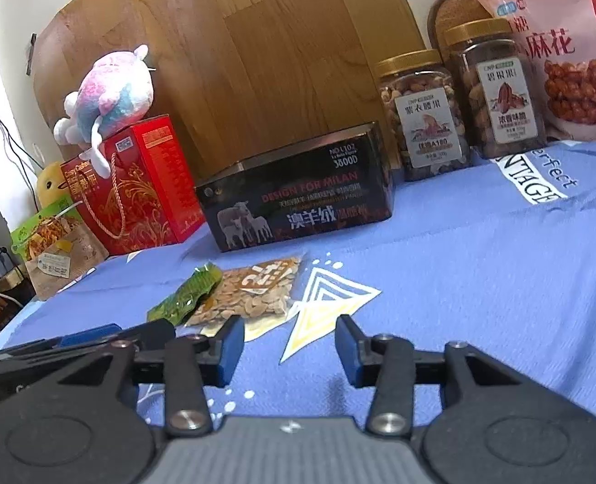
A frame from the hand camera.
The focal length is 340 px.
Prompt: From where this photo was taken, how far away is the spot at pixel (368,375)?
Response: Approx. 91 millimeters.

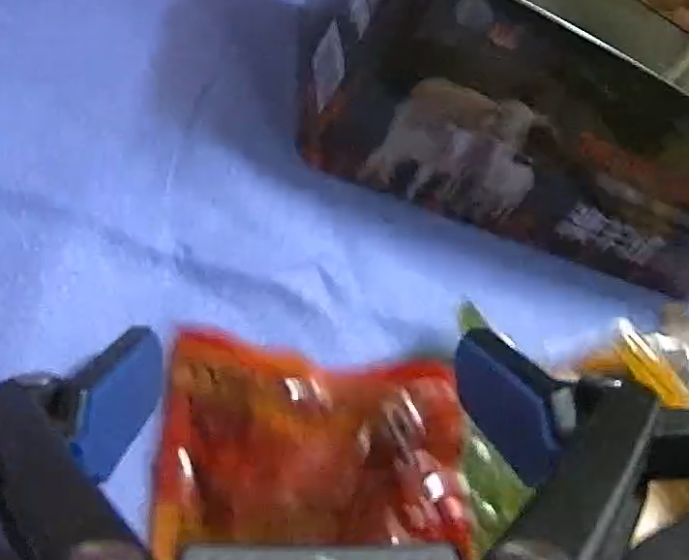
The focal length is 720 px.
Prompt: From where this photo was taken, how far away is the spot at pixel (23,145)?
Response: Approx. 176 millimeters.

